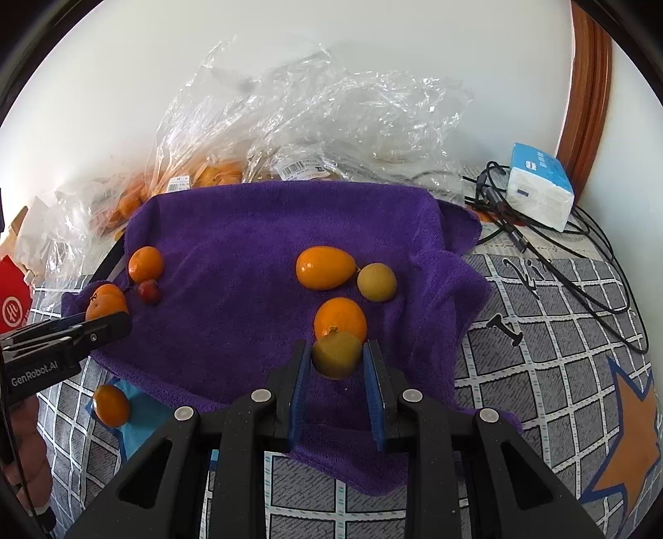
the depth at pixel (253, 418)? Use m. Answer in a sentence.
The range from the camera to pixel (253, 418) is 0.066 meters.
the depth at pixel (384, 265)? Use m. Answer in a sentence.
The range from the camera to pixel (384, 265) is 0.170 meters.
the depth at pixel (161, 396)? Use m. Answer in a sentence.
The range from the camera to pixel (161, 396) is 0.111 meters.
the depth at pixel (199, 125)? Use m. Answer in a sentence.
The range from the camera to pixel (199, 125) is 0.272 meters.
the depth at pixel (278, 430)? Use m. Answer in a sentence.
The range from the camera to pixel (278, 430) is 0.066 meters.
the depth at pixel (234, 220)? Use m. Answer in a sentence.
The range from the camera to pixel (234, 220) is 0.251 meters.
